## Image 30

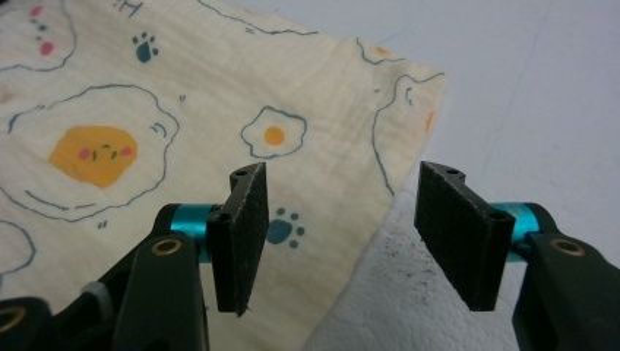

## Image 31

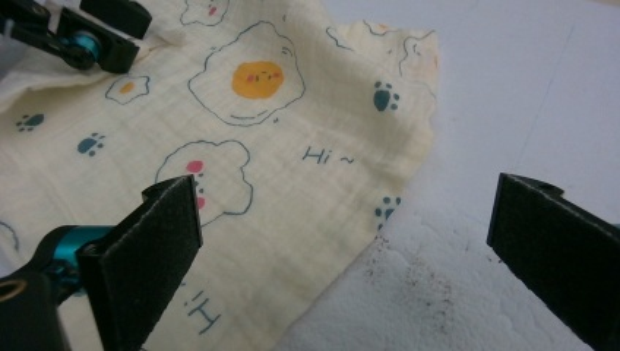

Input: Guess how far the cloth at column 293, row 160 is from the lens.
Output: Approx. 16.7 cm.
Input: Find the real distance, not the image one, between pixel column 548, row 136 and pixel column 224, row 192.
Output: Approx. 17.6 cm.
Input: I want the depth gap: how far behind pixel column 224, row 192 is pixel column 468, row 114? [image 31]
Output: Approx. 2.7 cm.
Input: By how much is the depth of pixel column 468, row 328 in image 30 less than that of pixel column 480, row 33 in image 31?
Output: 12.6 cm.
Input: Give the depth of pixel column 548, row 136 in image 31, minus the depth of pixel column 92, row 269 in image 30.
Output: 6.0 cm.
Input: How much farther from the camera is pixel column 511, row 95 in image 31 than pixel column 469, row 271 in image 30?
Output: 12.0 cm.
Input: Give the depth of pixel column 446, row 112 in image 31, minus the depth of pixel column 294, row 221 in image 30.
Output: 5.9 cm.
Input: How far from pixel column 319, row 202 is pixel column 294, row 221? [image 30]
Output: Approx. 1.3 cm.
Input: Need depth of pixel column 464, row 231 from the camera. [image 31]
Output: Approx. 14.0 cm.
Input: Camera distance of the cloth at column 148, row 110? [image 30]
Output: Approx. 15.6 cm.
